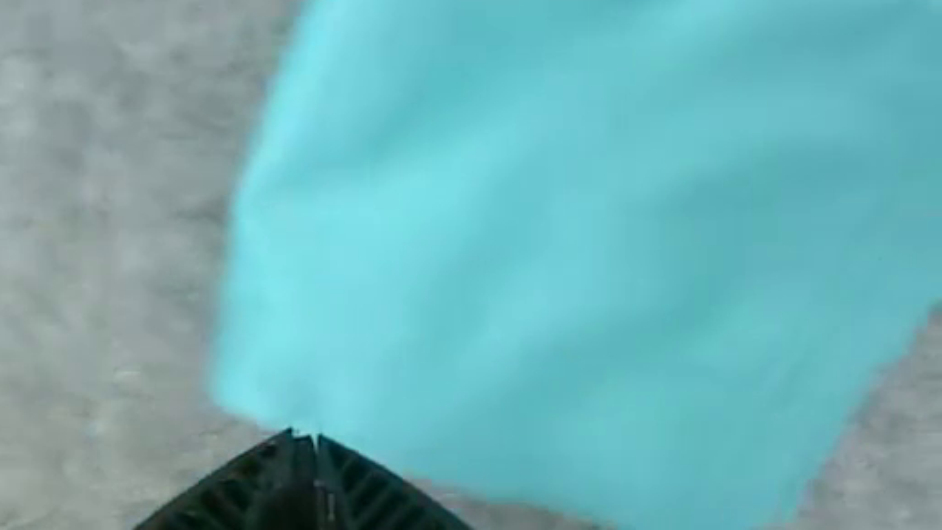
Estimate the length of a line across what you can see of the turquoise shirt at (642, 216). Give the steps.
Actual span ≈ 17.3 cm
Endpoints: (267, 105), (936, 303)
Span in pixels = √((936 - 267)² + (303 - 105)²) = 698 px
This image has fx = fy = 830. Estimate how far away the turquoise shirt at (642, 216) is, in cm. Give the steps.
Depth = focal length · actual span / span in pixels = 830 · 17.3 / 698 = 20.6 cm
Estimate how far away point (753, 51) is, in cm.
18.6
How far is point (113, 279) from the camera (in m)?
0.219
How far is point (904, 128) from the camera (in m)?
0.191
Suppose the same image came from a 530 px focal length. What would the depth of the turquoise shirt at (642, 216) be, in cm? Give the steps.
Depth = focal length · actual span / span in pixels = 530 · 17.3 / 698 = 13.1 cm
